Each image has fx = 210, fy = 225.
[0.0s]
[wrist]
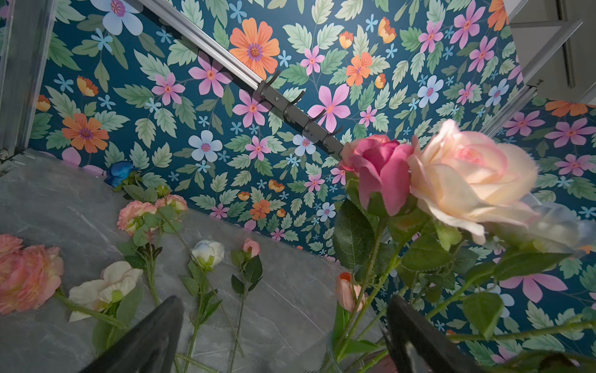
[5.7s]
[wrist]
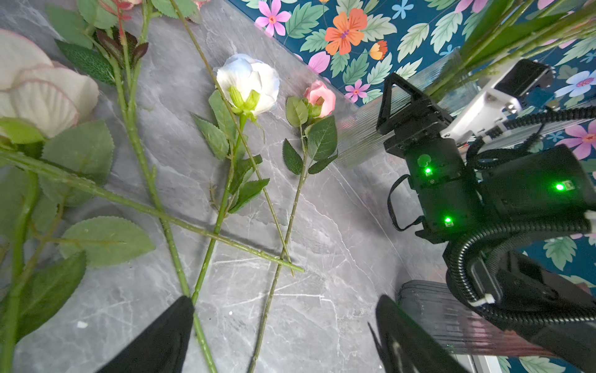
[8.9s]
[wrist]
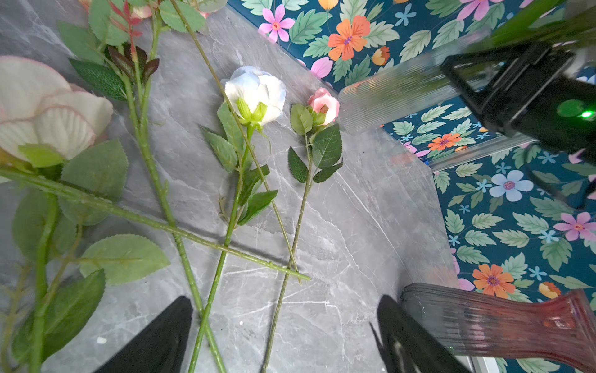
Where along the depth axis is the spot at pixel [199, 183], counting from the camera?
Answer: I'd estimate 21.8 centimeters.
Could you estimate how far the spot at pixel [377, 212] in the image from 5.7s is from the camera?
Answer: Somewhere near 42.9 centimeters.
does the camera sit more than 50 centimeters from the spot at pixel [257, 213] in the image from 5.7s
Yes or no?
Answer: no
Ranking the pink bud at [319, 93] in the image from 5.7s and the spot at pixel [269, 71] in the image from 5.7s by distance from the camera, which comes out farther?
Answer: The pink bud at [319, 93] in the image from 5.7s is deeper.
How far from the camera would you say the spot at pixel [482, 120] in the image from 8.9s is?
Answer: That's 24.4 centimeters.
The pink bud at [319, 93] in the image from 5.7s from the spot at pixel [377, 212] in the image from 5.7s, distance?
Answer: roughly 25.0 centimeters
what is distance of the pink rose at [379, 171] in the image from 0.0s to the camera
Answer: I'd estimate 15.4 centimeters.
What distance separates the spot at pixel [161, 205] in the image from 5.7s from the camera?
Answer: 18.6 centimeters, roughly.
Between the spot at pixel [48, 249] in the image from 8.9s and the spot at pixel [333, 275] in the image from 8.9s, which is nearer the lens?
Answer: I'd say the spot at pixel [48, 249] in the image from 8.9s.
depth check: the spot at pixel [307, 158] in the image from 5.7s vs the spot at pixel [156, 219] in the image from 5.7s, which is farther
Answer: The spot at pixel [307, 158] in the image from 5.7s, I'd say.
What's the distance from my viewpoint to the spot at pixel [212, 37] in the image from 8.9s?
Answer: Its depth is about 28.4 centimeters.
